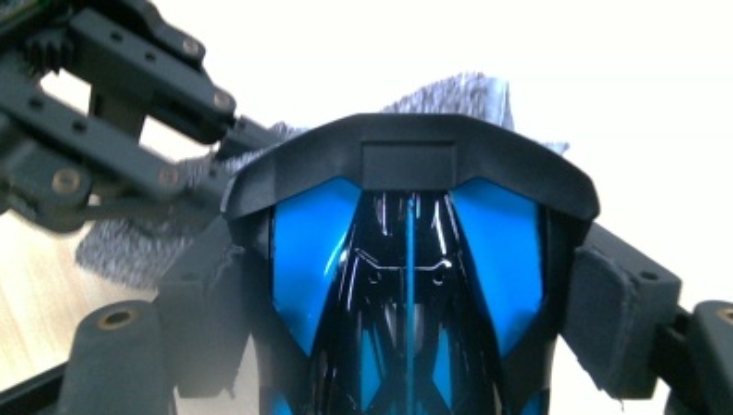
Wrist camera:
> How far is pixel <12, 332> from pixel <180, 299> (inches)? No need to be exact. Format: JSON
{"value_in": 9}
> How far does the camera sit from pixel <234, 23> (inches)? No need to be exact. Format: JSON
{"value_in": 12}
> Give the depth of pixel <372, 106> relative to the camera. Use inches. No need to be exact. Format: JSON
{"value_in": 10}
